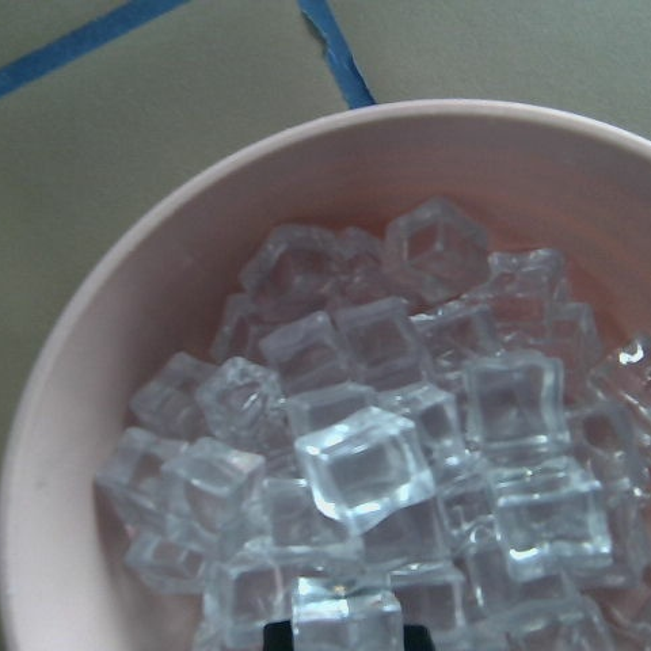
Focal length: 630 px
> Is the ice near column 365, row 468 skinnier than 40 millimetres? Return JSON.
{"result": true}
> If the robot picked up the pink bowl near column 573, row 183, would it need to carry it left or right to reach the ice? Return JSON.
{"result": "left"}
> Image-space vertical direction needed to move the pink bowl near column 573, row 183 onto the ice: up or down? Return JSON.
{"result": "down"}
